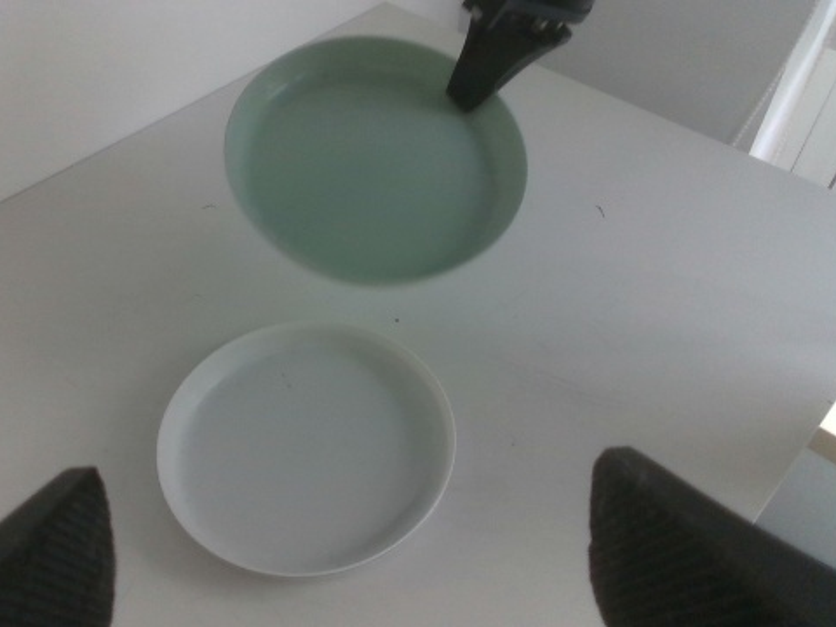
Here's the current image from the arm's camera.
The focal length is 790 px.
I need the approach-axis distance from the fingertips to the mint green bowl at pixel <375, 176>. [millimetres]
369 millimetres
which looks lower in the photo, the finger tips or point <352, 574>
point <352, 574>
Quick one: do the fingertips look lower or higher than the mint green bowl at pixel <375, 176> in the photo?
lower
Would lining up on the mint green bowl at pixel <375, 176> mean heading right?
yes
